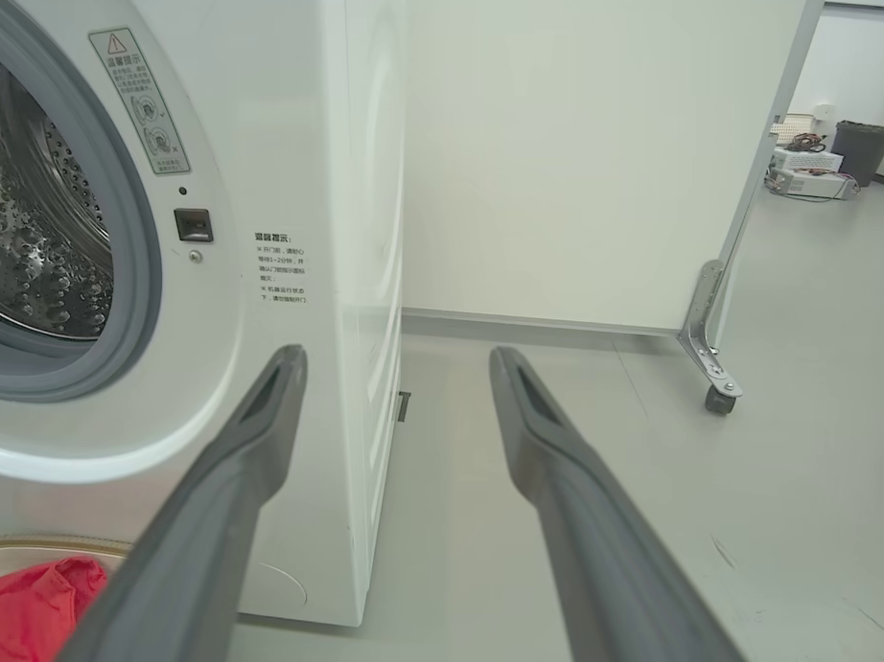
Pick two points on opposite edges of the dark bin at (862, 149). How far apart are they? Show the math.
Physical size: about 27.3 cm
Opposite edges: (836, 134), (881, 160)
Apparent size = sqrt((881 - 836)^2 + (160 - 134)^2) = 52 px
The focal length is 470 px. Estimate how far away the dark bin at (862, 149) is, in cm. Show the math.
Depth = focal length * physical size / apparent size = 470 * 27.3 / 52 = 246.8 cm
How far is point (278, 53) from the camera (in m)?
0.221
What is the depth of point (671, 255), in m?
0.831
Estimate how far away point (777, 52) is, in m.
0.650
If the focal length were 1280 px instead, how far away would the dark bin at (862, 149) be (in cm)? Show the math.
Depth = focal length * physical size / apparent size = 1280 * 27.3 / 52 = 672.0 cm
